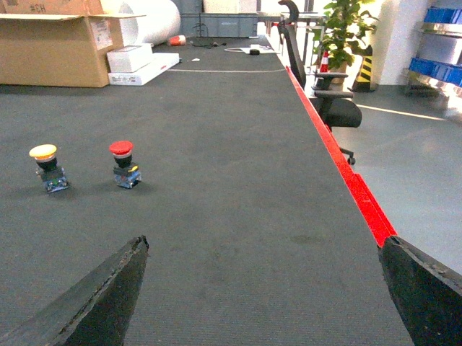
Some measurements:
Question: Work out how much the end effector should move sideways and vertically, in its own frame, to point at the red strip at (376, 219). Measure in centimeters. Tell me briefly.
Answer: Move 21.0 cm to the right and 21.6 cm down.

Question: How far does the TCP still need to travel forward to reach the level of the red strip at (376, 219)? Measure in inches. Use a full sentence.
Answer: The fingertips would draw even with the red strip at (376, 219) after a forward move of 11.5 in.

